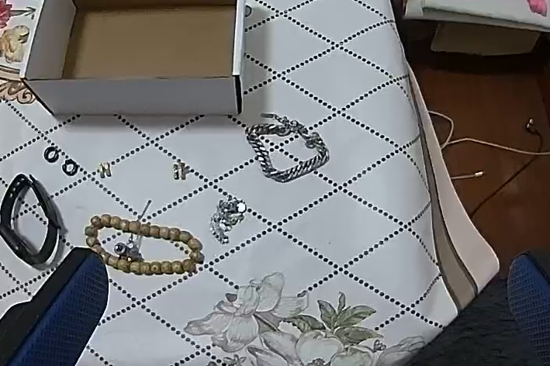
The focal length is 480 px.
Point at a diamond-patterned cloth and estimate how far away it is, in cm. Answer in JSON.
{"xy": [340, 272], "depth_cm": 36.5}
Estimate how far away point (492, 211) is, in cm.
84.8
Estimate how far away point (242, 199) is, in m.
0.38
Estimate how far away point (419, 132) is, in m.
0.43
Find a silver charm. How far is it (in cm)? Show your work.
Position in the image: (283, 125)
Edge pixels: (273, 114), (303, 175)
Size in the image = √((303 - 273)² + (175 - 114)²) = 68 px
Physical size ≈ 6.0 cm
Distance from the camera = focal length · physical size / size in the image = 480 · 6.0 / 68 = 42.4 cm
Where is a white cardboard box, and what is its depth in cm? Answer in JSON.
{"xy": [128, 34], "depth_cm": 42.9}
